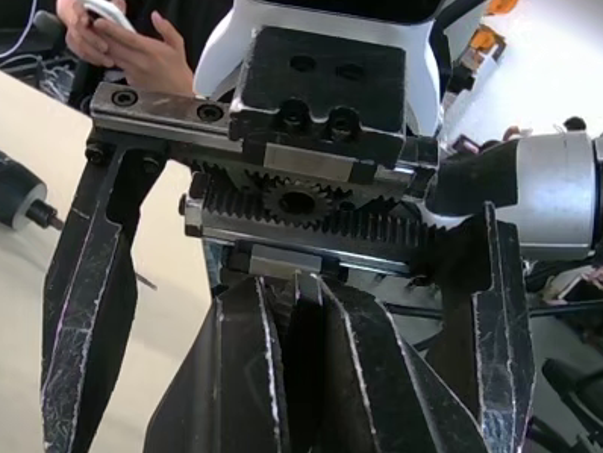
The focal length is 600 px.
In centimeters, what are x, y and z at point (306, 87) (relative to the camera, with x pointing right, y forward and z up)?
(0.1, 11.6, 2.6)

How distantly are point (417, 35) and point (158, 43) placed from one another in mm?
713

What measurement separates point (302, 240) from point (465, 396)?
4.9cm

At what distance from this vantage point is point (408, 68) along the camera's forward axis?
13.1cm

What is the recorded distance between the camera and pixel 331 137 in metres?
0.12

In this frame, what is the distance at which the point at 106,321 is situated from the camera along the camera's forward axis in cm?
10.6

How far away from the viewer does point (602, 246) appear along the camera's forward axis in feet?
0.96

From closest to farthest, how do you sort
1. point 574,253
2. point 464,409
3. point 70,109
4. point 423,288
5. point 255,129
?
point 464,409, point 255,129, point 423,288, point 574,253, point 70,109

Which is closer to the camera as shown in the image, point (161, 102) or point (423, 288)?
point (161, 102)

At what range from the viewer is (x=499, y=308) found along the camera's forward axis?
0.356 ft

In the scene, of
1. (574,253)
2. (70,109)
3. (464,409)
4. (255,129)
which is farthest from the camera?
(70,109)

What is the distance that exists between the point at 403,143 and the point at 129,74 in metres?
0.71

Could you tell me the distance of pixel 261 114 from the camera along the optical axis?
112 millimetres

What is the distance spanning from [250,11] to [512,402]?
3.58 inches

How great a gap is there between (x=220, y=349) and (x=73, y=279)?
0.05m

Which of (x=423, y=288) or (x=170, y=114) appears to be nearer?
(x=170, y=114)

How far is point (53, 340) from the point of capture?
10.0 centimetres

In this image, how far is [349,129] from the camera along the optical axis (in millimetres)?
114

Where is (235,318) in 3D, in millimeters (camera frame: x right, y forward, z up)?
(-8, 74, -11)

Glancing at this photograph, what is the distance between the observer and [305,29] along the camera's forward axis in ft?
0.41

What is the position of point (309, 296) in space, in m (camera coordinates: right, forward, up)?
(0.001, 0.082, -0.010)

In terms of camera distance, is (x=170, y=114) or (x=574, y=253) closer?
(x=170, y=114)
